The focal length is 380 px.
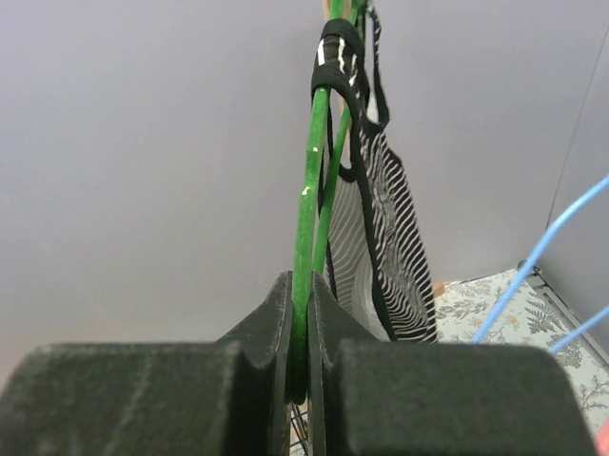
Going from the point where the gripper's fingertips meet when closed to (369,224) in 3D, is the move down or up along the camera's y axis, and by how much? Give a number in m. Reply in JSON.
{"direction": "up", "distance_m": 0.023}

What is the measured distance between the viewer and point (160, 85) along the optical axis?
445 millimetres

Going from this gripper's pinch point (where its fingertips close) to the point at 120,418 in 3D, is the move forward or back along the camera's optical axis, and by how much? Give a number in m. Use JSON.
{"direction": "back", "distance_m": 0.119}

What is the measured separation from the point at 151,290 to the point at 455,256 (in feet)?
1.82

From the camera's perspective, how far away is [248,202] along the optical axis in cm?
56.8

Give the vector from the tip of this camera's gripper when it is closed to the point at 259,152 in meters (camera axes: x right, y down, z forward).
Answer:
(-0.062, -0.130, 0.371)

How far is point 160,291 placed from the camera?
2.117ft

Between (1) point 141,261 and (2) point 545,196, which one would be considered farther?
(2) point 545,196

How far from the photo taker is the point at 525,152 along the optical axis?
0.58m

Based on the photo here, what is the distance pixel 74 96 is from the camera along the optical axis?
1.426 feet

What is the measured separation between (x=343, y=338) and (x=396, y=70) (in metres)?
0.47

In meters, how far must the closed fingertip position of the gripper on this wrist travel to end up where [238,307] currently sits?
0.58

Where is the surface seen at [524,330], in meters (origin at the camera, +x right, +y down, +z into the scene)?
(0.376, 0.168, 0.633)

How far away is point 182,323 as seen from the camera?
70.6 cm

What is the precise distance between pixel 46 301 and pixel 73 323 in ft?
0.21

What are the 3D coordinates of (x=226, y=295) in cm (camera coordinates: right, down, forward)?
(-14.2, 11.6, 68.0)

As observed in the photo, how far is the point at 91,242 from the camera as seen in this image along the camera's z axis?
56.2cm

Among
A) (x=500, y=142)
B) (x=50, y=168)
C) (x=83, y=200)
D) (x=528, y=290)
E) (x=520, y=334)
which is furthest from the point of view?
(x=528, y=290)

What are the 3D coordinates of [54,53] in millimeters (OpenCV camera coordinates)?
(-274, -196, 405)

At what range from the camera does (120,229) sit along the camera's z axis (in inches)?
21.93

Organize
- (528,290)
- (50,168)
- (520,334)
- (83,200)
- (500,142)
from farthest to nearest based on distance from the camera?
(528,290) → (520,334) → (500,142) → (83,200) → (50,168)

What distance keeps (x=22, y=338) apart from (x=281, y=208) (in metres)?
0.53

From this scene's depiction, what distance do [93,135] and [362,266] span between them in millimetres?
411

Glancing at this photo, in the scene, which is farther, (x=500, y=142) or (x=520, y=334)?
(x=520, y=334)

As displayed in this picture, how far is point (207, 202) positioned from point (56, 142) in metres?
0.20

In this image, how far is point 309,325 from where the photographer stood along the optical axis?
9.2 centimetres

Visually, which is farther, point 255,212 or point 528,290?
point 528,290
